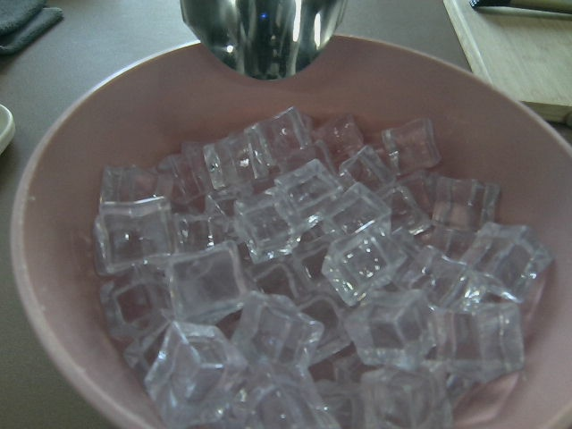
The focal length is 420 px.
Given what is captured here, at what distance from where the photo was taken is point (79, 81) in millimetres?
344

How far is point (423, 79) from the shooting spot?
0.695ft

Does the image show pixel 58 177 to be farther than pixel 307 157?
No

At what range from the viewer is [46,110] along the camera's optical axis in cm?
31.8

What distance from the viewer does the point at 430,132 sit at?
0.215 meters

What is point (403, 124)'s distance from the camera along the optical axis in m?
0.223

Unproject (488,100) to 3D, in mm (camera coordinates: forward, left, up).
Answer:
(193, -94, 54)

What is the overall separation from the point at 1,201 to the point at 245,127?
16.0 cm

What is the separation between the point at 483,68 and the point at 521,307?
11.06 inches

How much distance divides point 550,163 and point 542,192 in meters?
0.013

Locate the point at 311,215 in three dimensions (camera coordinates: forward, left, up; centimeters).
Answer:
(20.1, -1.2, 0.1)

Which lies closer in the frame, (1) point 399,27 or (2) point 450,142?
(2) point 450,142

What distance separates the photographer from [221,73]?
22.2 centimetres

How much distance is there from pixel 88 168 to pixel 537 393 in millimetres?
188

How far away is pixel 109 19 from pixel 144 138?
0.918ft

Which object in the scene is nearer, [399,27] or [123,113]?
[123,113]

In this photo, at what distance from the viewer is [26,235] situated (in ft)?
0.450

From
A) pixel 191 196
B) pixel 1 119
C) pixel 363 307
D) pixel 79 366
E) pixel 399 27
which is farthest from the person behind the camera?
pixel 399 27

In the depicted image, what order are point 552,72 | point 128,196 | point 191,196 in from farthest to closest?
point 552,72, point 191,196, point 128,196

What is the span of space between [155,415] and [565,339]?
13.1 centimetres

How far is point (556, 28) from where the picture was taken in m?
0.426

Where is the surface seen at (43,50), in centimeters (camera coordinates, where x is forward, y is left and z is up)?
(37.2, 21.9, 15.0)

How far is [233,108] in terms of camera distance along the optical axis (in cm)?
23.6
